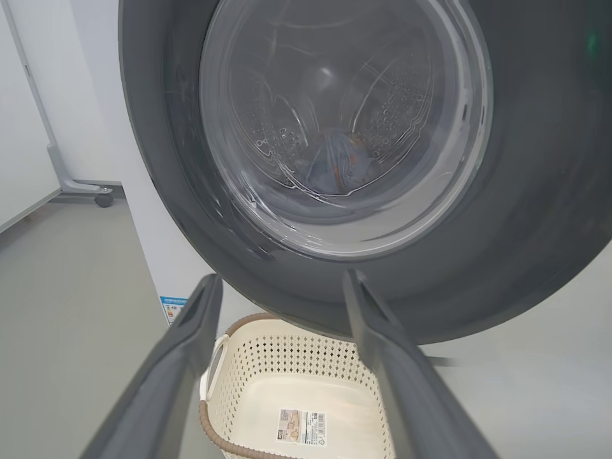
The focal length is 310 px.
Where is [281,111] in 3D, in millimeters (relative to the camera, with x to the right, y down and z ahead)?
(-34, -162, 433)

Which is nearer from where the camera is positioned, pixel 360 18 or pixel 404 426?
pixel 404 426

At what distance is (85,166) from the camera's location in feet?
3.50

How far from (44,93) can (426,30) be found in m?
1.17

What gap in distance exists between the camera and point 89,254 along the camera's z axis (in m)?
0.84

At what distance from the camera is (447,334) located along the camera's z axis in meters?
0.32

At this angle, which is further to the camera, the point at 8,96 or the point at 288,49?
the point at 8,96

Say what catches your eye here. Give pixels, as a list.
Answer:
- clothes [336,169]

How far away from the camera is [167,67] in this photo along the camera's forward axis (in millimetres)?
353

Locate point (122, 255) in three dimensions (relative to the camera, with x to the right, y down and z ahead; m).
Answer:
(-0.532, 0.077, 0.854)

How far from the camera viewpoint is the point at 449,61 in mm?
362

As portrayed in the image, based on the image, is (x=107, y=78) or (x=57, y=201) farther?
(x=57, y=201)

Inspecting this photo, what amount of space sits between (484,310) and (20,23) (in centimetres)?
133.7

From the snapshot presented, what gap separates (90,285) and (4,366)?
24.9 centimetres

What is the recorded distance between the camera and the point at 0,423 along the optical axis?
440 mm

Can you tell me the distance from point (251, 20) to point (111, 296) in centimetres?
68.2

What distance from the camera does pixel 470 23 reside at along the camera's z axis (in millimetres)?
340

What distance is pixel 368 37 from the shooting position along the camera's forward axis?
0.38m
